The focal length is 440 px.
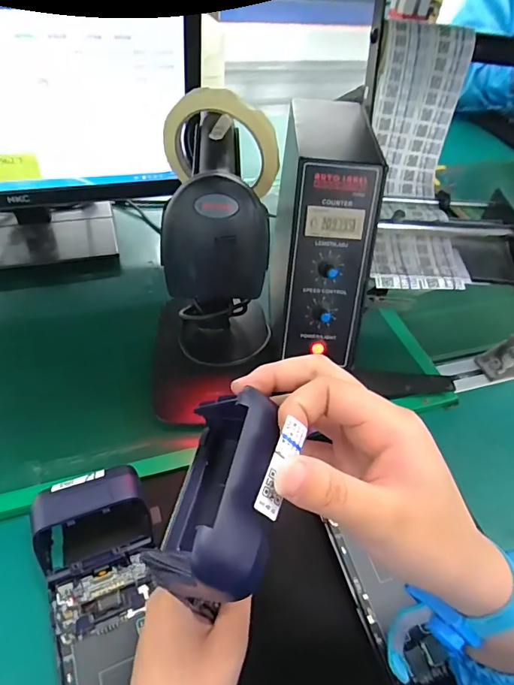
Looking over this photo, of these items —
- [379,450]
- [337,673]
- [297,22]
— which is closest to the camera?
[379,450]

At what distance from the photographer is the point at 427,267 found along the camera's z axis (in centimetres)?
40.1

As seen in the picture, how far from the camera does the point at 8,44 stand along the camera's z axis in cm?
41.4

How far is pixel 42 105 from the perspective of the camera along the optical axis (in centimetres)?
46.2

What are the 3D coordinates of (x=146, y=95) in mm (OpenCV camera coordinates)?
(-120, -268, 482)

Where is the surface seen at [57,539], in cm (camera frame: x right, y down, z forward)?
(-16.1, 15.9, 35.9)

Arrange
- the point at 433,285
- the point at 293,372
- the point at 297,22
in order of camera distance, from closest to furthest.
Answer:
1. the point at 293,372
2. the point at 433,285
3. the point at 297,22

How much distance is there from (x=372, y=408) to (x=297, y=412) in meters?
0.030

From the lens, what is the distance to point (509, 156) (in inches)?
43.76

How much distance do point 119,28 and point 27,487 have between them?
1.416ft

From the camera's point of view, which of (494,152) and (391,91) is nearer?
(391,91)

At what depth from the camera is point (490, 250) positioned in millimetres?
434

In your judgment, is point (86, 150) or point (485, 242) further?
point (86, 150)

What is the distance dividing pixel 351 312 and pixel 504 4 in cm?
114.3

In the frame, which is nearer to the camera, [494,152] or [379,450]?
[379,450]

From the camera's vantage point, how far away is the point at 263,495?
16.1 cm

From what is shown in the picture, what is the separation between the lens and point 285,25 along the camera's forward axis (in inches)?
44.03

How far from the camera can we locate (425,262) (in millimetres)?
404

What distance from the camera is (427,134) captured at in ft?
1.421

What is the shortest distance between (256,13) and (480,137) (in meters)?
0.673

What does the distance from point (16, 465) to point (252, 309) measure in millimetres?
281

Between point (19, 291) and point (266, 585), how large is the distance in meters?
0.443

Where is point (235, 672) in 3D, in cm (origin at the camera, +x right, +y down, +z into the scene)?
(-1.2, 17.8, 23.9)
